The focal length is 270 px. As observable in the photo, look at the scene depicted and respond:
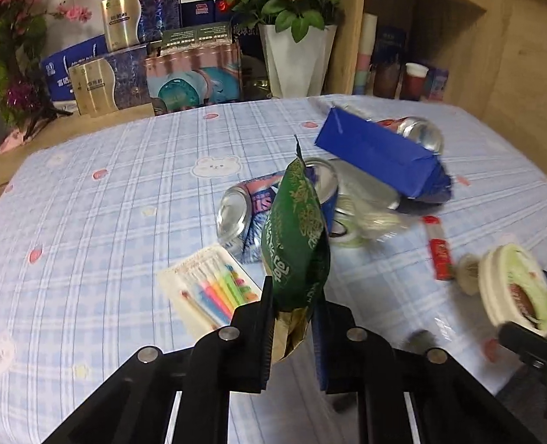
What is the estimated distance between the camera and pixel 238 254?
23.8 centimetres

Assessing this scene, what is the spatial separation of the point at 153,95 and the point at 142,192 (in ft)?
0.956

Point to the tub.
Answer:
(516,290)

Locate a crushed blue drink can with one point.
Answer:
(245, 219)

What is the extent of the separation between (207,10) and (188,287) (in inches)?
28.13

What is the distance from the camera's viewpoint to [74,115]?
619 mm

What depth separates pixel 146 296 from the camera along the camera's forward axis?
21.3 centimetres

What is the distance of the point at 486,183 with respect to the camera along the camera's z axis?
33.6 cm

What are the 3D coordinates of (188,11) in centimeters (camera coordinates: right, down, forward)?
(-24.5, -56.5, 53.1)

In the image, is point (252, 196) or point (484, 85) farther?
point (484, 85)

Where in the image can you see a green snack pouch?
(296, 247)

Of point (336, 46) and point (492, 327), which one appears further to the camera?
point (336, 46)

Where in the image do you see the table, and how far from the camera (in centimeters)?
(89,230), 26.5 centimeters

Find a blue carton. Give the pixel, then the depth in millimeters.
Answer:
(380, 156), 207 millimeters

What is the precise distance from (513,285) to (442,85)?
80.1 cm

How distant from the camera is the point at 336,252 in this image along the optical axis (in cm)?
24.9

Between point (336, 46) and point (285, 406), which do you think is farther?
point (336, 46)

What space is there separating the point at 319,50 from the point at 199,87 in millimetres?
264

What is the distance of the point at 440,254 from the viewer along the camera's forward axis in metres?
0.231

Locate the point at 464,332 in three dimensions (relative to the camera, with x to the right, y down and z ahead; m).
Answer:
(0.169, 0.102, 0.179)

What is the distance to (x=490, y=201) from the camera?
0.305 meters

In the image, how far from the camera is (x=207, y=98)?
1.640 feet
